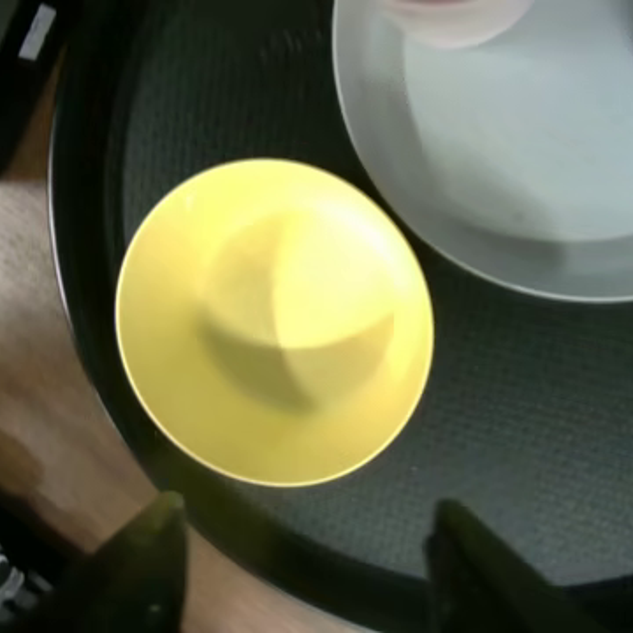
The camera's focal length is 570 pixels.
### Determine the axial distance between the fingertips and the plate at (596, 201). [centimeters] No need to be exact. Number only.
14

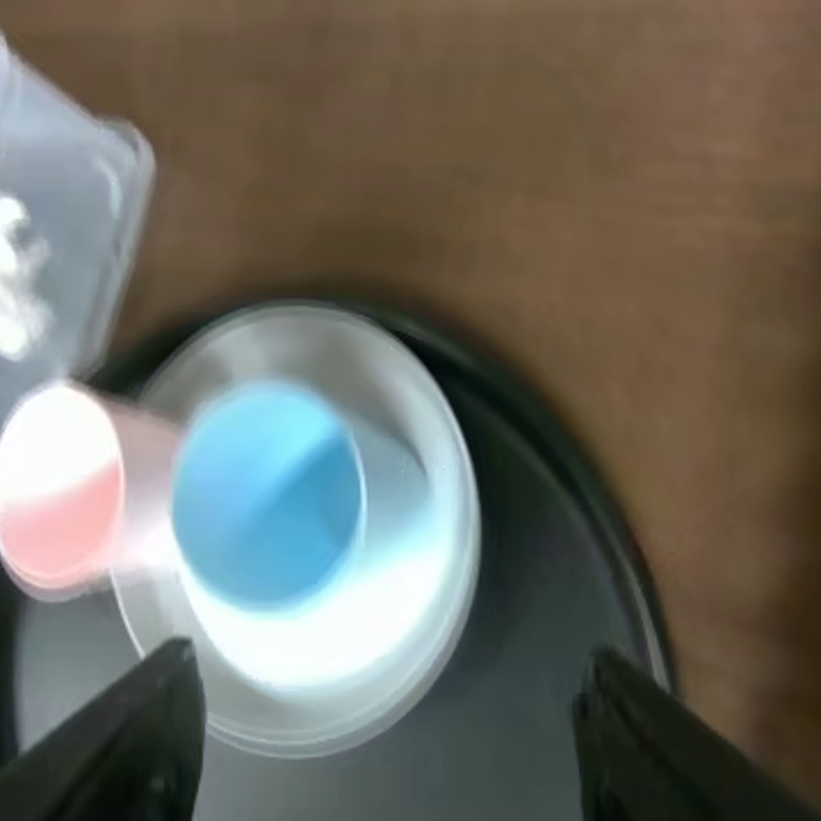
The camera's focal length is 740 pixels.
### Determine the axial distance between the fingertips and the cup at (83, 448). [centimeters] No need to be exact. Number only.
19

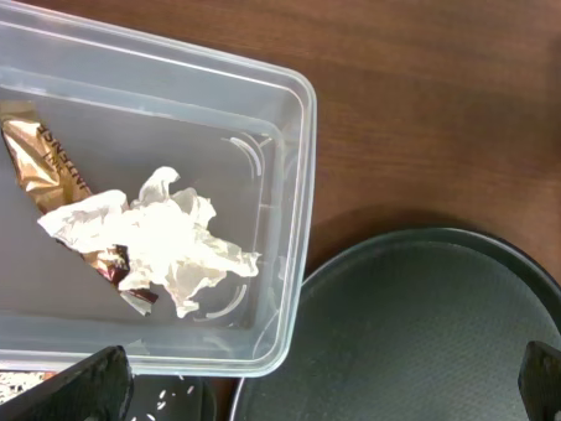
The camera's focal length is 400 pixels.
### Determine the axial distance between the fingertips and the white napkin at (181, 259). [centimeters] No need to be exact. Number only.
17

